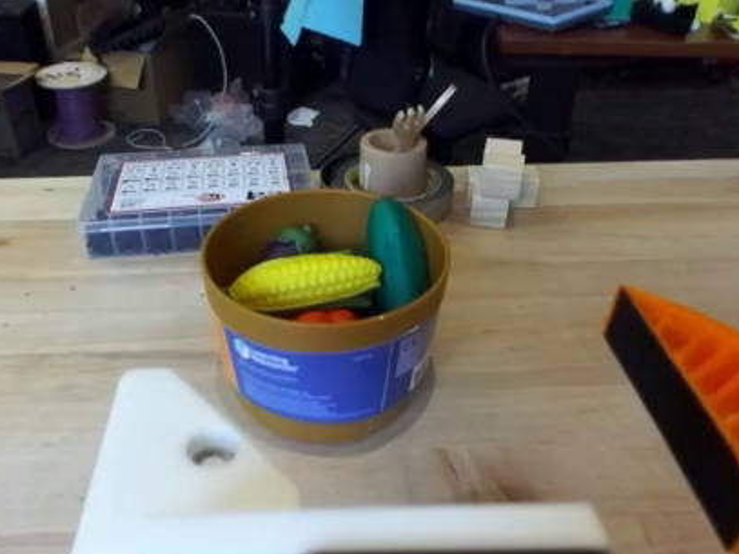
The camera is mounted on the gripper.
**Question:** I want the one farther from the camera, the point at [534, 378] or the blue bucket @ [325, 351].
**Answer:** the point at [534, 378]

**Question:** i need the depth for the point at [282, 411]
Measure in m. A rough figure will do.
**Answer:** 0.36 m

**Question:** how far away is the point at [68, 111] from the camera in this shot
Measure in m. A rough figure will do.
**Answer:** 2.74 m

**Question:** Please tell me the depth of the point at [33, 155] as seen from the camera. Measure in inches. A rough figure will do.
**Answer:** 107 in

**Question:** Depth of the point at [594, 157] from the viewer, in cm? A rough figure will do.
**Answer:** 275 cm

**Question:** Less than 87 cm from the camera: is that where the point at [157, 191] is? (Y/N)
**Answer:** Y

